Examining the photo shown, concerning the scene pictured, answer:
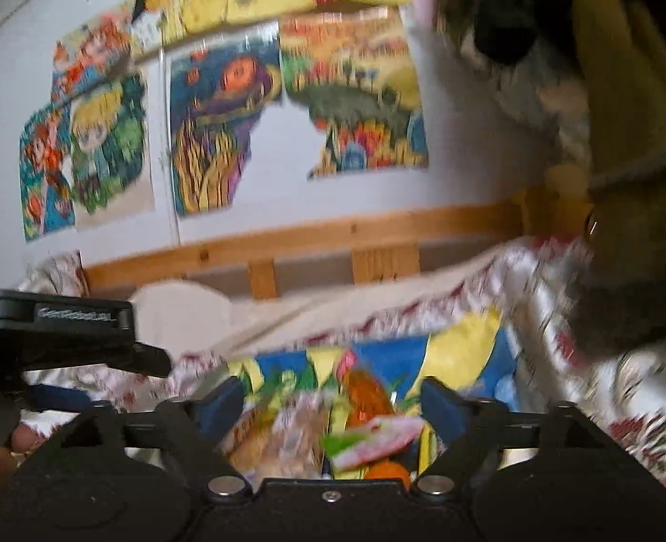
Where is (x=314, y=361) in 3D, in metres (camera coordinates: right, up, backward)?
(-0.023, -0.113, -0.438)

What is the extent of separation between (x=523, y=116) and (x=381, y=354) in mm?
427

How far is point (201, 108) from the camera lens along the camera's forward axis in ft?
2.205

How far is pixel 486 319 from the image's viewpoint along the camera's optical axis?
375 mm

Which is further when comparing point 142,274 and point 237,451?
point 142,274

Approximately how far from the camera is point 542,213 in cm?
56.2

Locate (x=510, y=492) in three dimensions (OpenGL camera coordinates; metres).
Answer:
(0.031, -0.038, -0.047)

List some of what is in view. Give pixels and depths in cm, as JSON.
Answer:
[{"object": "orange-brown packet", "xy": [369, 395], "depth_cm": 29.0}, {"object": "pale packet", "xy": [280, 440], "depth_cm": 24.8}]

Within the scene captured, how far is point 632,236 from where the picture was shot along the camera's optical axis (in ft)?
0.682

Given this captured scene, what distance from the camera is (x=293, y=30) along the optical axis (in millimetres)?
634

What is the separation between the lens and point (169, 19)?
0.624m

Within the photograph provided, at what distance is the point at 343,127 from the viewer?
662mm

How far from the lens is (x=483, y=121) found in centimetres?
63.1

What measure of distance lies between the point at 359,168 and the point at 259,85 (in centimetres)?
27.5

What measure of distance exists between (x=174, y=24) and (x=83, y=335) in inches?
32.65

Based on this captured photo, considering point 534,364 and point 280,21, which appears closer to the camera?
point 534,364

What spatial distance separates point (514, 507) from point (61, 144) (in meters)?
1.073

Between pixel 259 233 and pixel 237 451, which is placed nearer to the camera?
pixel 237 451
